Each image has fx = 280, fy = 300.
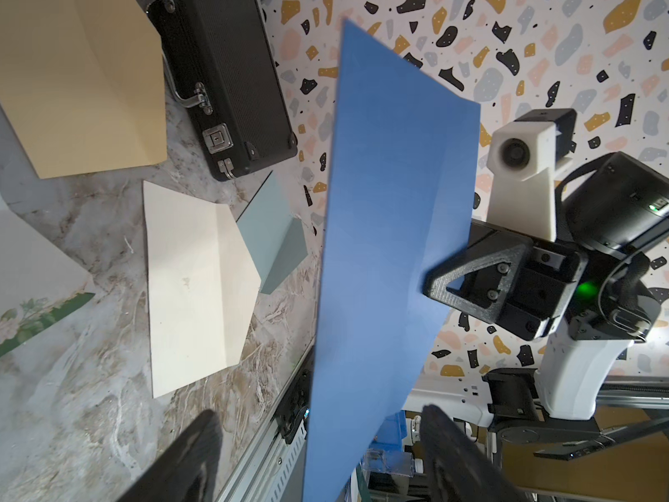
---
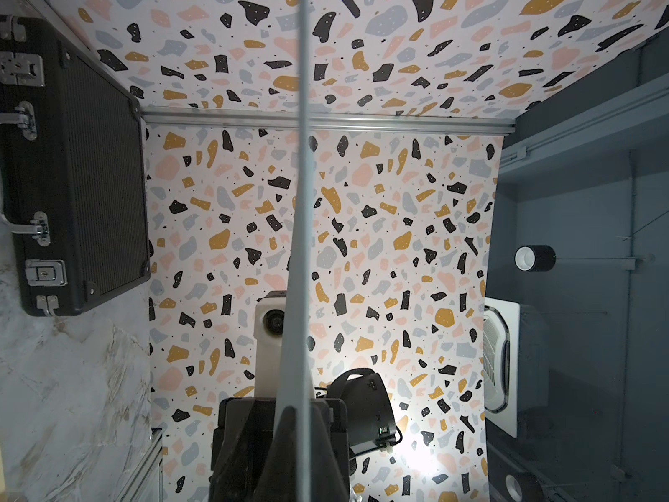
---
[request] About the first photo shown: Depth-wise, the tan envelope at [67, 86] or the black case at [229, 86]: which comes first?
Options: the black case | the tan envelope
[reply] the tan envelope
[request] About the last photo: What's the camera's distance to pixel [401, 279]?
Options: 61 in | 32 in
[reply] 32 in
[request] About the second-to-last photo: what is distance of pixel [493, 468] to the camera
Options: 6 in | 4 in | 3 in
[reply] 3 in
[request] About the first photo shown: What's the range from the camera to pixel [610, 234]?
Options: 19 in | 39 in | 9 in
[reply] 9 in
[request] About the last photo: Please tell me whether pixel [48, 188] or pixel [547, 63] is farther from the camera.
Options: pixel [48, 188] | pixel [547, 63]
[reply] pixel [547, 63]
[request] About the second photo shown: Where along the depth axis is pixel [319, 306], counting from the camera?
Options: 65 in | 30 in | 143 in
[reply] 30 in
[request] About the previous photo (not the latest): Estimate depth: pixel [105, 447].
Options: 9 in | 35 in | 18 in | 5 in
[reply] 9 in
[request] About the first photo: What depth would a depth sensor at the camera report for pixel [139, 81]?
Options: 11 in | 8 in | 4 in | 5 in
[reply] 11 in
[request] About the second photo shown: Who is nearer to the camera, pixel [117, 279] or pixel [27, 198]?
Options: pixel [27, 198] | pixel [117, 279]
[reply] pixel [27, 198]
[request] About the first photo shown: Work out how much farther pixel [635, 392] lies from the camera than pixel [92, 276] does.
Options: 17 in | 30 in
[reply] 17 in
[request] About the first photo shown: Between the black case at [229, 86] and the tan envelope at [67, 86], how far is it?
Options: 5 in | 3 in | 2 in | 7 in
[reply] 7 in
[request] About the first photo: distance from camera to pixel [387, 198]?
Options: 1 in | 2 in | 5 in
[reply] 5 in
